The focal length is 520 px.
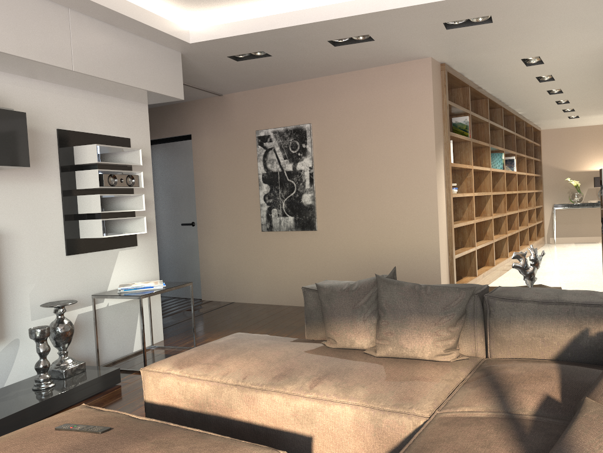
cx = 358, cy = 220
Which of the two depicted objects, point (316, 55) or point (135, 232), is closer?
point (135, 232)

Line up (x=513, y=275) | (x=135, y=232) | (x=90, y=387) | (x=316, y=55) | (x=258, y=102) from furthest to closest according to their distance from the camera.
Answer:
(x=513, y=275) > (x=258, y=102) > (x=316, y=55) > (x=135, y=232) > (x=90, y=387)

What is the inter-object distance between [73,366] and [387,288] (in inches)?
90.2

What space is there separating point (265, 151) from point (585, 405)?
5020 mm

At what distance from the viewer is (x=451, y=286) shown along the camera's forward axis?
2.51 m

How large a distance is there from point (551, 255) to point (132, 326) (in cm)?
737

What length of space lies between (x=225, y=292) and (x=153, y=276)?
6.09 feet

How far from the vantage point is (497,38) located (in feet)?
14.7

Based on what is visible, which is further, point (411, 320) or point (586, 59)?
point (586, 59)

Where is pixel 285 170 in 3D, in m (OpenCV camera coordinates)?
(-0.82, -0.57, 5.81)

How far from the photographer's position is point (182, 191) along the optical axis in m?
6.68

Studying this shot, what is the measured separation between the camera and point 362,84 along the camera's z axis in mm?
5334

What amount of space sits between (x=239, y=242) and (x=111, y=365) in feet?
8.10

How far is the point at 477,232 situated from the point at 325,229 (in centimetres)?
242

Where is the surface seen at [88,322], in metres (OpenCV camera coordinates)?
(-2.02, 0.76, 3.88)

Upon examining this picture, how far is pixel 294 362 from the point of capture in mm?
2427

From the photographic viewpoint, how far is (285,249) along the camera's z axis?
19.4ft

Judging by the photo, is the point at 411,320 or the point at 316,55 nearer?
the point at 411,320

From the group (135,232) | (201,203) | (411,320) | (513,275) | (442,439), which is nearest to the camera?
(442,439)

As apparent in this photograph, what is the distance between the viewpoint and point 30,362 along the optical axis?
342 cm

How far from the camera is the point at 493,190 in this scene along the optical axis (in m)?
7.82

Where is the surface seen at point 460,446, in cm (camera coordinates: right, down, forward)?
(30, 66, 151)

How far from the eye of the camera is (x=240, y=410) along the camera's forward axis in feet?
7.46
